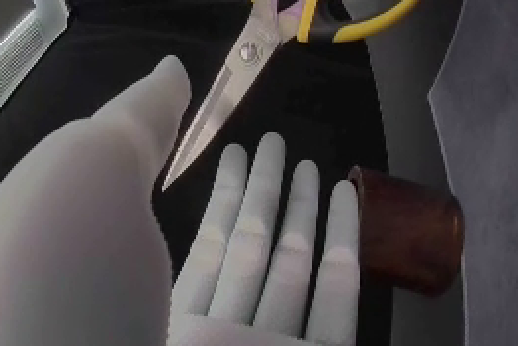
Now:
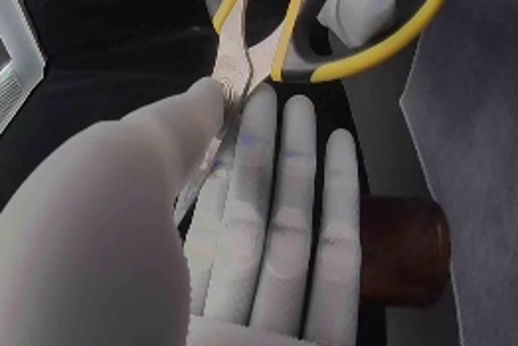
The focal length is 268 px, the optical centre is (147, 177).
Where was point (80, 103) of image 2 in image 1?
[102, 56]
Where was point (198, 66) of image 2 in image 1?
[224, 32]
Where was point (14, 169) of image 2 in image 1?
[33, 115]
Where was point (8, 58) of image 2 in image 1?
[32, 5]
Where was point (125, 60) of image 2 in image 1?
[151, 17]
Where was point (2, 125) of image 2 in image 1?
[23, 72]
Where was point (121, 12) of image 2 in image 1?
out of view
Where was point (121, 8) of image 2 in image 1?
out of view
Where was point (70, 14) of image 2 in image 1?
out of view
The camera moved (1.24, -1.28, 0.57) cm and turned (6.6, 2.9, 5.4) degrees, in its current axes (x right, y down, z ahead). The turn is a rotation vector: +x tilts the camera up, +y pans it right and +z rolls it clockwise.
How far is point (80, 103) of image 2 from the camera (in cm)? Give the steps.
In image 1: (102, 56)
Lens distortion: too large to triangulate
Depth by eye ~ 131.6 cm
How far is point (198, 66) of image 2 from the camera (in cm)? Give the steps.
In image 1: (224, 32)
Lens distortion: too large to triangulate
Depth by eye ~ 114.9 cm
